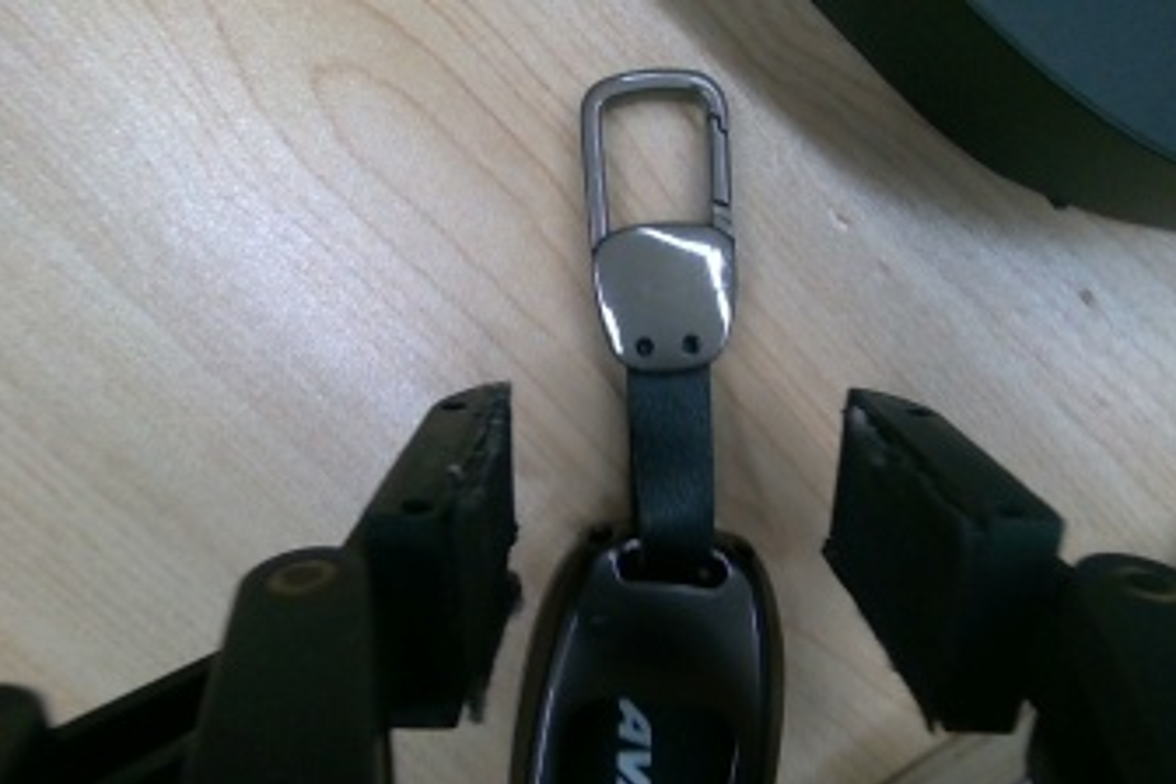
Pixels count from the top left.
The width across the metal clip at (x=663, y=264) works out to 0.020 m.
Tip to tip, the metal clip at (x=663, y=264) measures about 0.043 m.
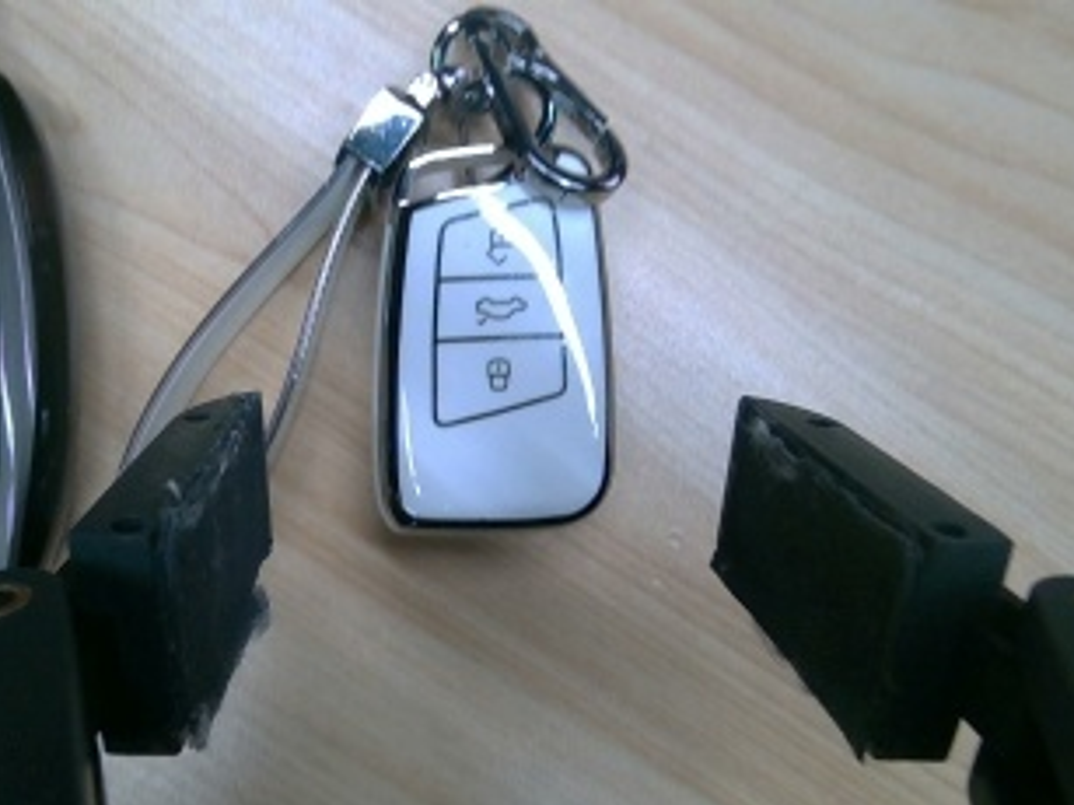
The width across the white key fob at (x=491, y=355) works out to 0.038 m.
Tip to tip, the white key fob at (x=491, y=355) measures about 0.057 m.
